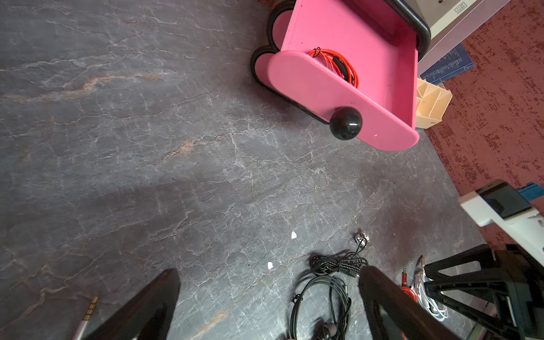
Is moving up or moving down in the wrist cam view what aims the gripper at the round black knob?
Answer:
up
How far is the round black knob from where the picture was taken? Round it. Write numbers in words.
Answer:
eighteen centimetres
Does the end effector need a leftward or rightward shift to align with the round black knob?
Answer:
right
